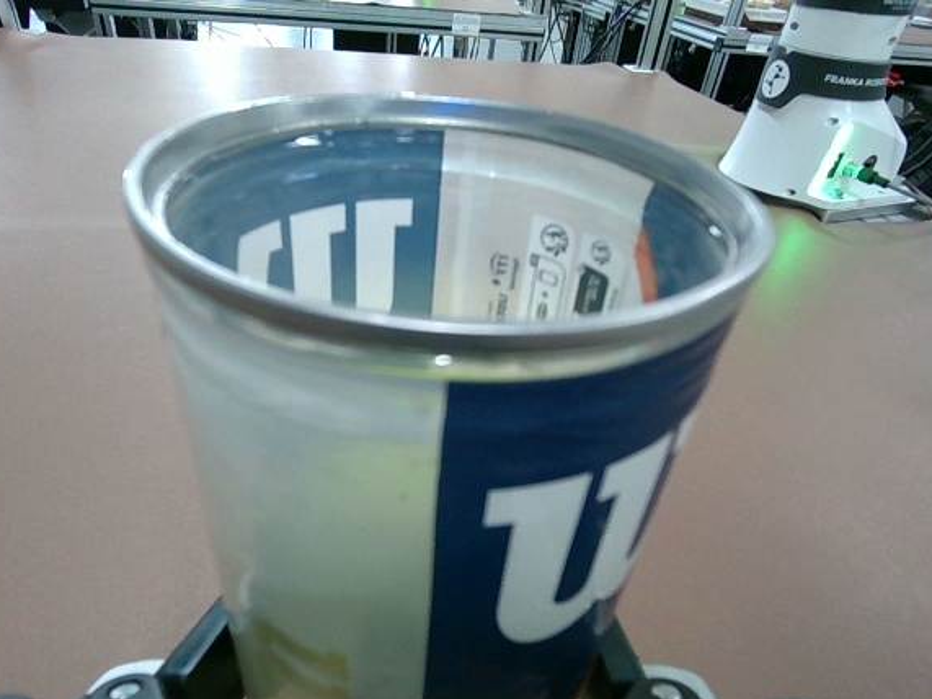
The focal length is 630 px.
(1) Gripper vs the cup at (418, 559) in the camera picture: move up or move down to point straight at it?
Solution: Up
